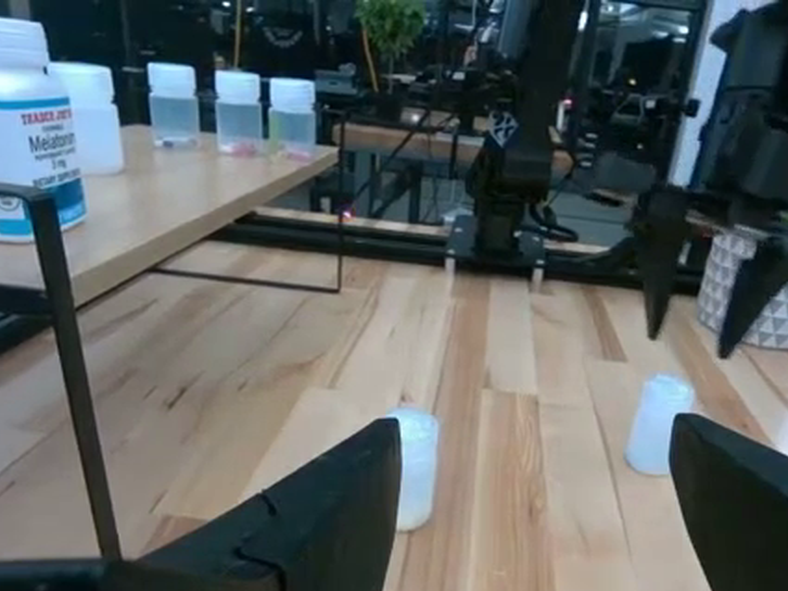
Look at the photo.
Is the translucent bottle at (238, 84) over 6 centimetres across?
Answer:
no
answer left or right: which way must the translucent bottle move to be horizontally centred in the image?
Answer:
right
